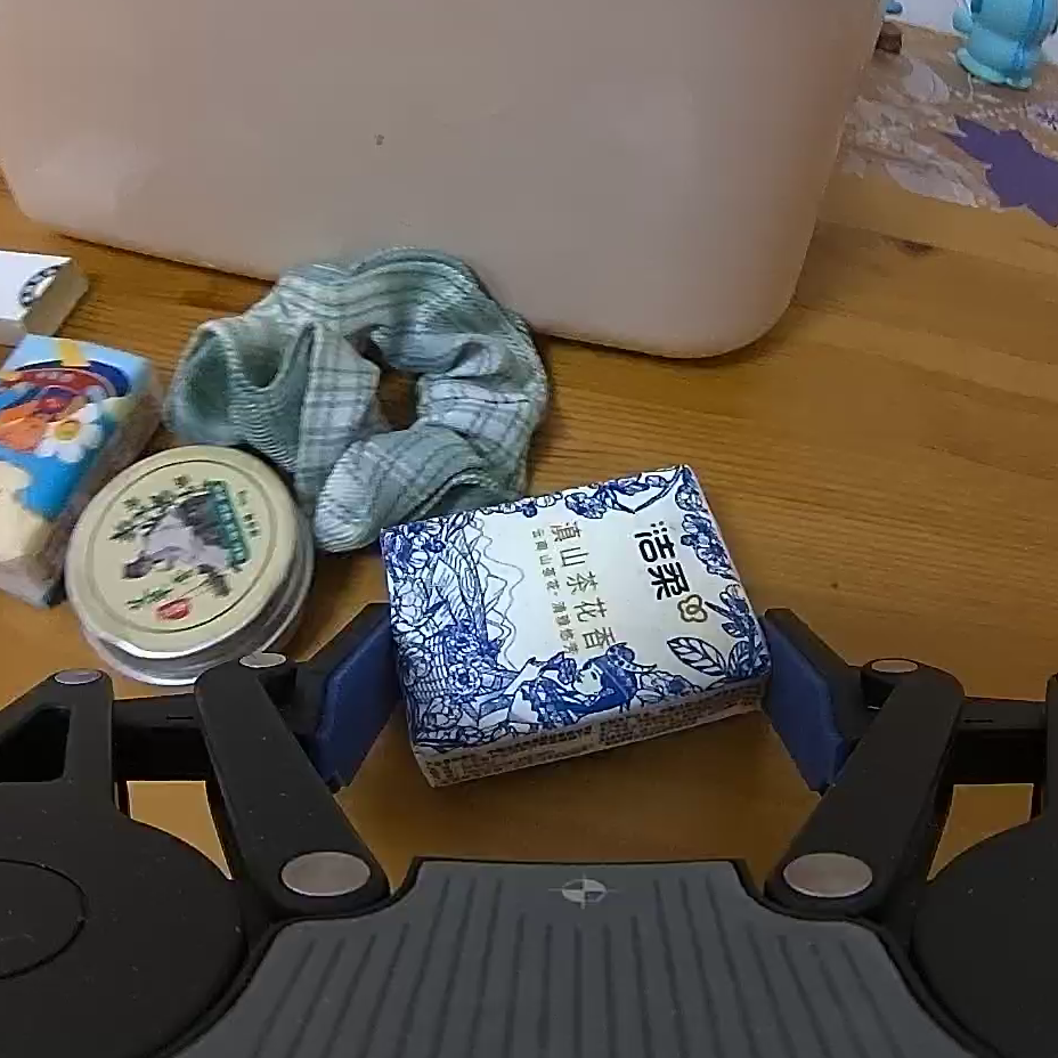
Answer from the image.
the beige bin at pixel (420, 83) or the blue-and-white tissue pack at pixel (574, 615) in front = The blue-and-white tissue pack
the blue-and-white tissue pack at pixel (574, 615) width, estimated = 6 cm
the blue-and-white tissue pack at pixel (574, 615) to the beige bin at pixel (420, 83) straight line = 11 cm
